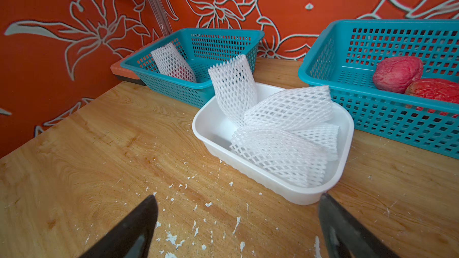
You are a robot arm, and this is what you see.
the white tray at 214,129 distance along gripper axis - 238 mm
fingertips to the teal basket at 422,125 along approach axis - 138 mm
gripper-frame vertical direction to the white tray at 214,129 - down
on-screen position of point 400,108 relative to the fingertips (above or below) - above
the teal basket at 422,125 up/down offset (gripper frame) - down 39 mm
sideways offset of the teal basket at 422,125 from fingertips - right 251 mm
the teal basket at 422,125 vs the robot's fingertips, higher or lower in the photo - higher
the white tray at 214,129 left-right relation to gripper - left
